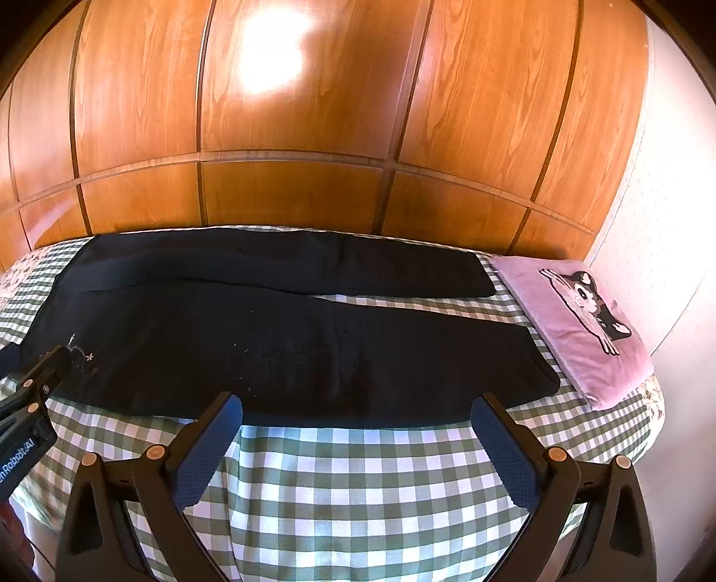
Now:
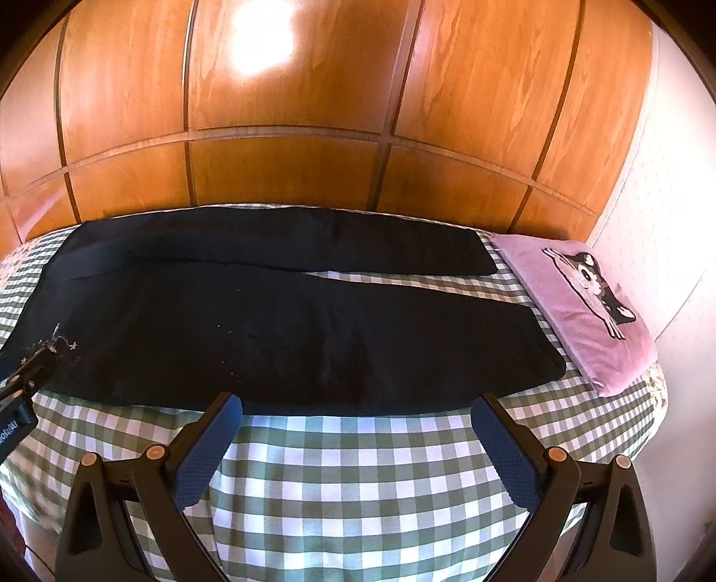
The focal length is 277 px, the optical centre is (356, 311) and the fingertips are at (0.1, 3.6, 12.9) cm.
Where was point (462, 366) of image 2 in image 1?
[460, 383]
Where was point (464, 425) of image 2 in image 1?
[461, 438]
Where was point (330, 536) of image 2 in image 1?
[339, 536]
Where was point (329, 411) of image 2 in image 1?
[336, 423]
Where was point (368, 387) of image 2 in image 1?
[372, 402]
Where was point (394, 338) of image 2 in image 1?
[397, 357]
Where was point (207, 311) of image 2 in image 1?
[221, 330]
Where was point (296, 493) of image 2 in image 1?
[308, 497]
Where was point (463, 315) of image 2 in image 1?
[462, 336]
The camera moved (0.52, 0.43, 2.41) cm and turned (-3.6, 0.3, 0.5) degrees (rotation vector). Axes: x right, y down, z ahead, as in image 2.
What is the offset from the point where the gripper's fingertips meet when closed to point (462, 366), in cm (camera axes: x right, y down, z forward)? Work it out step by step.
Match in image 1: (460, 383)
Lens distortion: small
Without the rotation = (460, 383) rotated by (3.6, -0.3, -0.5) degrees = (457, 364)
Parallax in x = 457 - 462 = -5 px, too small to triangulate
Depth ≈ 27.2 cm
Right of the camera ≈ 11.2 cm
Down from the camera ≈ 5.8 cm
From the fingertips = (right, down, depth) - fingertips = (11.2, 5.8, 27.2) - (0.1, 3.6, 12.9) = (11.1, 2.2, 14.3) cm
Is that point where the fingertips would close? no
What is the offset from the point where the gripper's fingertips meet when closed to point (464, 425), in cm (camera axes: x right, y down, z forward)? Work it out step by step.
Match in image 1: (461, 438)
Lens distortion: too large to triangulate
Depth ≈ 23.1 cm
Right of the camera ≈ 10.2 cm
Down from the camera ≈ 10.8 cm
From the fingertips = (right, down, depth) - fingertips = (10.2, 10.8, 23.1) - (0.1, 3.6, 12.9) = (10.1, 7.2, 10.2) cm
Is that point where the fingertips would close? no
